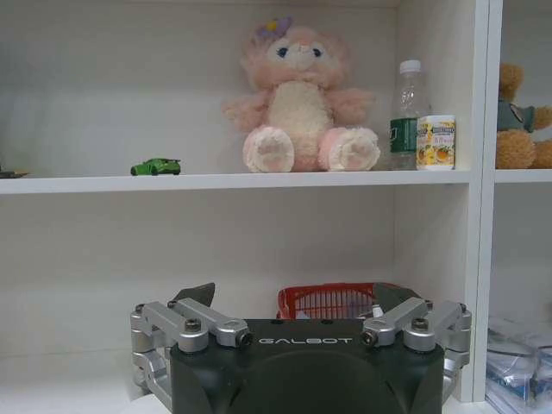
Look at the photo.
Q1. For the tiny green toy car at pixel (156, 167) and the basket at pixel (332, 300), whose distance to the camera is larger? Use a full sentence.
A1. Ranking the tiny green toy car at pixel (156, 167) and the basket at pixel (332, 300) by depth, the farther comes out as the basket.

Q2. Distance between the basket at pixel (332, 300) and point (15, 128) please
(in cm) Use a full sentence.
A2. A straight line from the basket at pixel (332, 300) to point (15, 128) would be 69.4 centimeters long.

Q3. Depth reading at point (168, 192) in cm? Use a full sentence.
A3. The distance between the camera and point (168, 192) comes out to 66.6 centimeters.

Q4. point (506, 396) vs point (15, 128), which is further away
Use a full sentence.
A4. Of point (506, 396) and point (15, 128), the one with the larger depth is point (15, 128).

